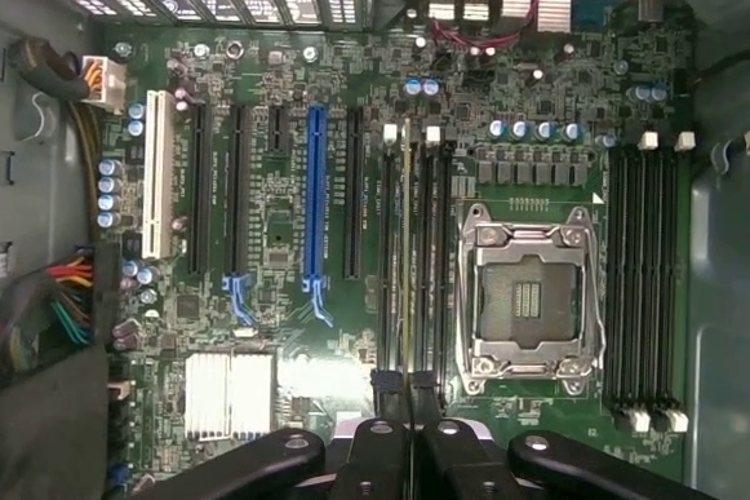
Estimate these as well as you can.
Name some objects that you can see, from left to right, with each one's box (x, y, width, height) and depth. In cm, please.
1. multicolored cable bundle: [48, 256, 45, 89], 23.7 cm
2. black cable: [62, 102, 37, 140], 26.2 cm
3. black cable: [80, 105, 22, 53], 26.3 cm
4. white cable connector: [81, 56, 46, 59], 25.3 cm
5. multicolored cable bundle: [83, 61, 20, 31], 24.6 cm
6. green motherboard: [103, 14, 590, 465], 27.4 cm
7. silver heatsink: [185, 353, 90, 88], 26.6 cm

